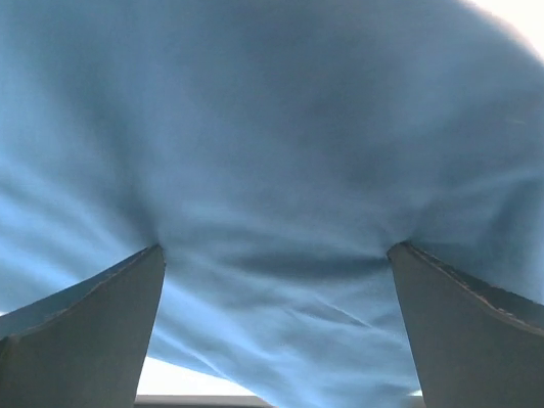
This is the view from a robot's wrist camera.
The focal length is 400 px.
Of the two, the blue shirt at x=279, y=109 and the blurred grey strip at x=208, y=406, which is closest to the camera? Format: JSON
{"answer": "blue shirt"}
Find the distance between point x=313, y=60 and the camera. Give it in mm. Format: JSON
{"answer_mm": 103}
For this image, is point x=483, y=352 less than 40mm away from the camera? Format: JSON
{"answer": false}
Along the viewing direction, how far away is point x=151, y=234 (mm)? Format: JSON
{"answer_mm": 149}
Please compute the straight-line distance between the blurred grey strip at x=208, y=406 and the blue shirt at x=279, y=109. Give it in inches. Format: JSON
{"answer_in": 9.5}
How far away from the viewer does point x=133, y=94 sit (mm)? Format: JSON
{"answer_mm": 115}
